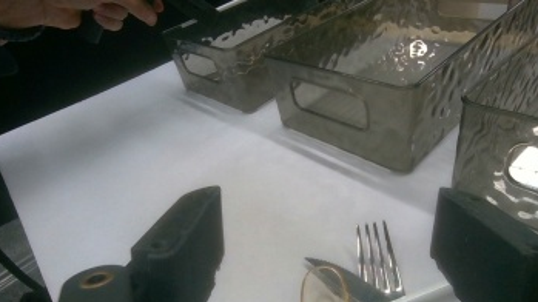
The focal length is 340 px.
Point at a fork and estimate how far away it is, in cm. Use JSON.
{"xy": [378, 265], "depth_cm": 21.0}
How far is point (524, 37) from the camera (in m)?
0.34
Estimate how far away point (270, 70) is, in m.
0.31
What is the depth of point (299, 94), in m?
0.30
